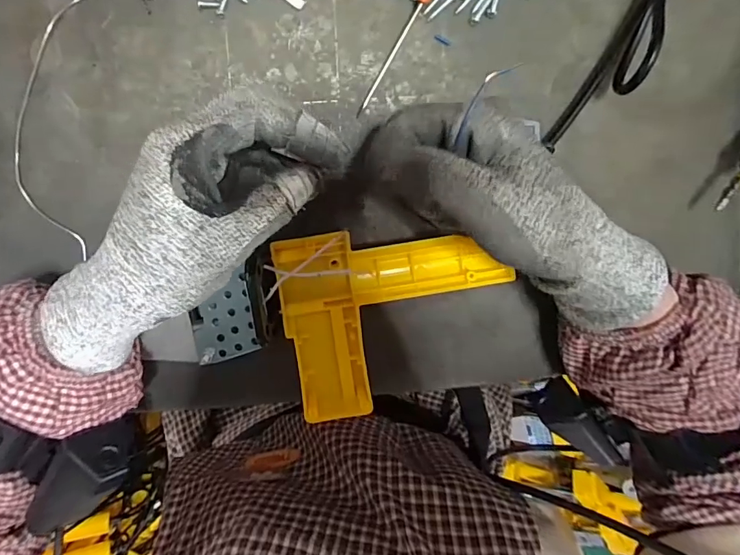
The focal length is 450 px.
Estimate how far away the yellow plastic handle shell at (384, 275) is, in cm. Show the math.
Edges: (272, 270), (515, 270)
Physical size: about 15.6 cm
Apparent size = 515 - 272 = 243 px
Depth = focal length * physical size / apparent size = 450 * 15.6 / 243 = 28.9 cm
